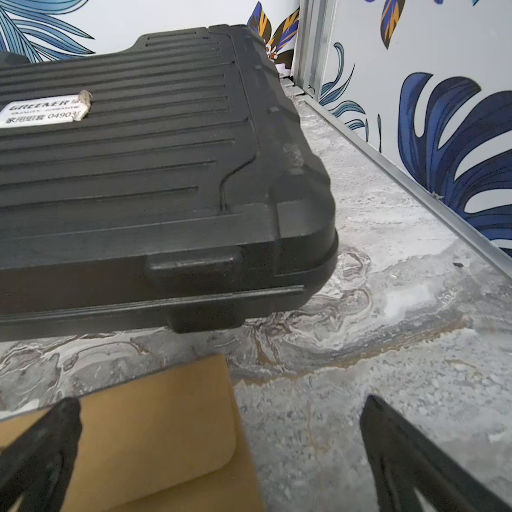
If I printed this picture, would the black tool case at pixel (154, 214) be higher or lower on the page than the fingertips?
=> In the picture, the black tool case at pixel (154, 214) appears higher than the fingertips.
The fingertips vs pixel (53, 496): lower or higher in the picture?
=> The fingertips are higher in the picture.
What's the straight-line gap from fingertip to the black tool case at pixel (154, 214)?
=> The gap between the jaw tips and the black tool case at pixel (154, 214) is about 0.082 meters.
